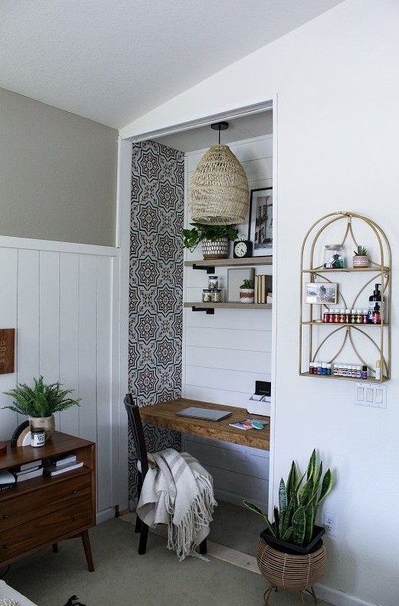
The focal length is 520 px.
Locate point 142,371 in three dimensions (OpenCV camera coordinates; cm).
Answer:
(-41, 49, 372)

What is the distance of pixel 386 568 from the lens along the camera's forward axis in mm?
2412

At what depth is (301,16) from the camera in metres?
2.59

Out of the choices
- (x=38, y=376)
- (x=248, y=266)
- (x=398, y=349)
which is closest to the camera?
(x=398, y=349)

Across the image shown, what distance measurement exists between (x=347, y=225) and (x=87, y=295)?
65.8 inches

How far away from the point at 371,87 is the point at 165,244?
1.89 meters

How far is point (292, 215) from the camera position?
272cm

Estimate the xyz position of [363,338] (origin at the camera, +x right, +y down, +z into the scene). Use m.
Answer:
(0.79, 0.17, 2.49)

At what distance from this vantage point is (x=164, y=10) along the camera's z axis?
241cm

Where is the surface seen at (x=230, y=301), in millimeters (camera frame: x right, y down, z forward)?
(219, -8, 3684)

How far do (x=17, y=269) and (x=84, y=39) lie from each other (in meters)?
1.26

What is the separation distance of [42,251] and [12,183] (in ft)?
1.36

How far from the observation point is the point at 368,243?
2473 mm

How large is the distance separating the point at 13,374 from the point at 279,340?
58.8 inches

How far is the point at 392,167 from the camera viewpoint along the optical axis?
7.90 feet

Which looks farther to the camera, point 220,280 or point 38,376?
point 220,280

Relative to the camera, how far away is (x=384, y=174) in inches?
95.7

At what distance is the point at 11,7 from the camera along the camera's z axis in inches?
89.2

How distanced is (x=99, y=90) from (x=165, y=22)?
699mm

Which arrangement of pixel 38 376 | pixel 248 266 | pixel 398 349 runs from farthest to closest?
1. pixel 248 266
2. pixel 38 376
3. pixel 398 349

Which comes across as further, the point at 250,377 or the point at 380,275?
the point at 250,377

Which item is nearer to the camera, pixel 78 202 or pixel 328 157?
pixel 328 157

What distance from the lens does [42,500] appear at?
99.7 inches
